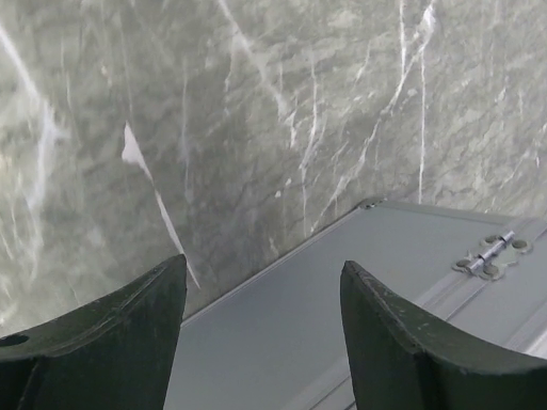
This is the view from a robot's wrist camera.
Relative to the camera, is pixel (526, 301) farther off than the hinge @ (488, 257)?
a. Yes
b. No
b
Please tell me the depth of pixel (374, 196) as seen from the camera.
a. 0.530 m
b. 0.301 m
b
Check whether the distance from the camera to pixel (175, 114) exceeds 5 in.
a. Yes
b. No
a
